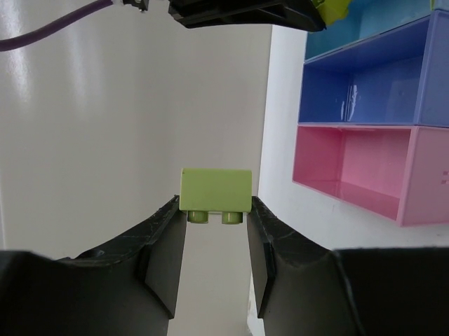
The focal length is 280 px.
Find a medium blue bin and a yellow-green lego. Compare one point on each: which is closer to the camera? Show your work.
Medium blue bin: at (387, 78), depth: about 29.6 cm
Yellow-green lego: at (209, 190), depth: about 11.9 cm
Depths: 11.9 < 29.6
Closer: yellow-green lego
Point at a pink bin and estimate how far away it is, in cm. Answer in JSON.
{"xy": [389, 171], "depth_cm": 29.3}
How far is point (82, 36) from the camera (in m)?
0.49
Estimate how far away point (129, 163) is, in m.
0.55
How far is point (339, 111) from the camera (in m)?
0.35
